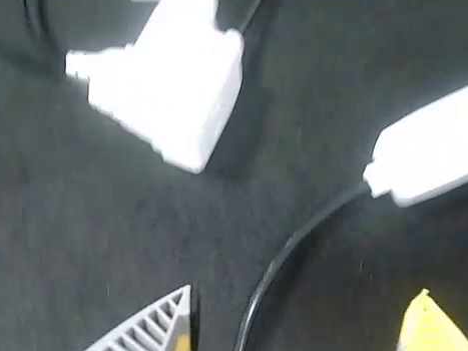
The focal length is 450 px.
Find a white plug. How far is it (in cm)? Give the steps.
Position in the image: (465, 135)
Endpoints: (425, 106), (461, 183)
Apparent size = √((461 - 425)² + (183 - 106)²) = 85 px
Physical size ≈ 3.3 cm
Distance = focal length × physical size / apparent size = 450 × 3.3 / 85 = 17.5 cm
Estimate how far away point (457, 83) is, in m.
0.198
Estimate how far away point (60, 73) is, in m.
0.230
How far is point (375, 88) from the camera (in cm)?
20.3
